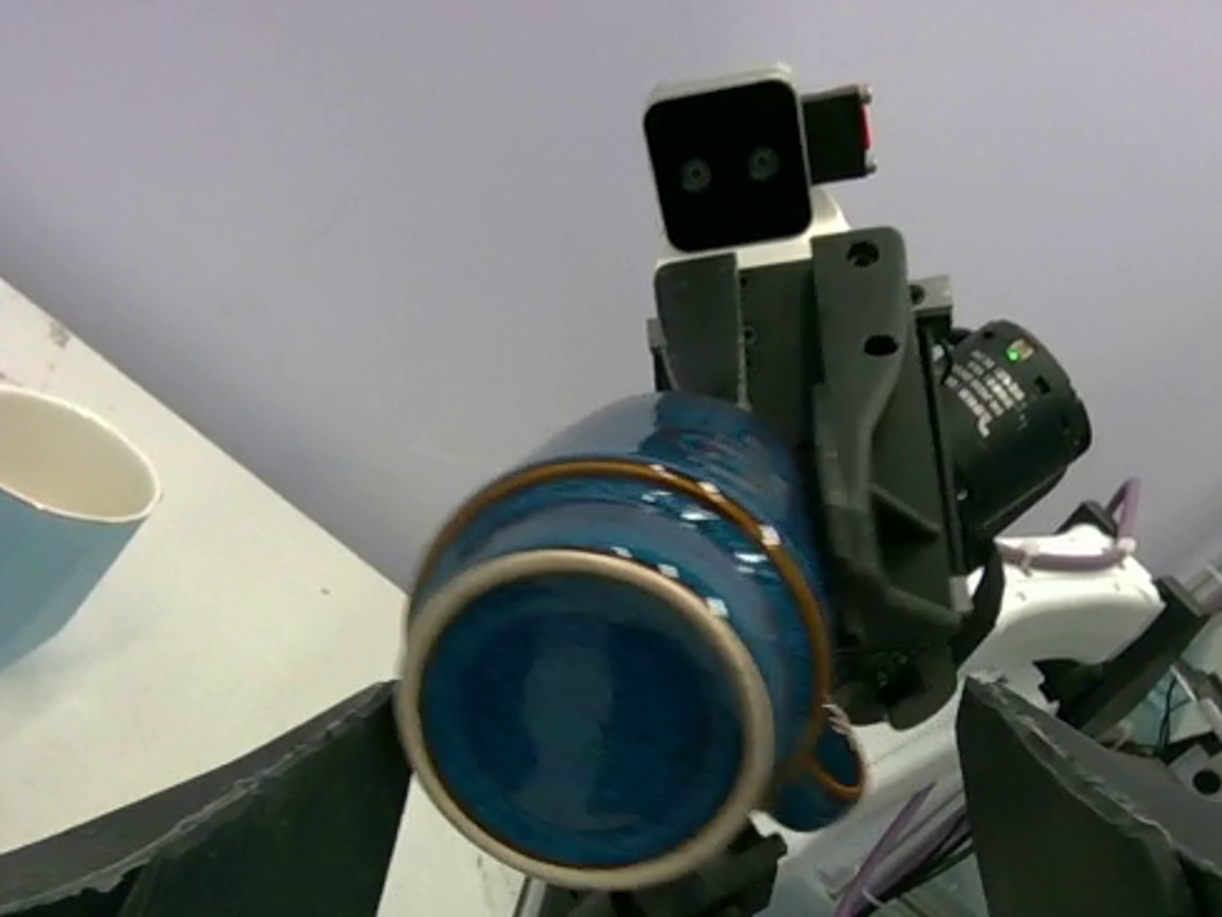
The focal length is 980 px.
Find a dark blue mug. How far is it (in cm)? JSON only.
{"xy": [620, 660], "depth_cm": 12.5}
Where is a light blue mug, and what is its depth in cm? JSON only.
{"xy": [3, 520], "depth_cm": 37.7}
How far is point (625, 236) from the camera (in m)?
0.695
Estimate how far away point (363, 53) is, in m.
0.654
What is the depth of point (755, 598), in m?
0.130
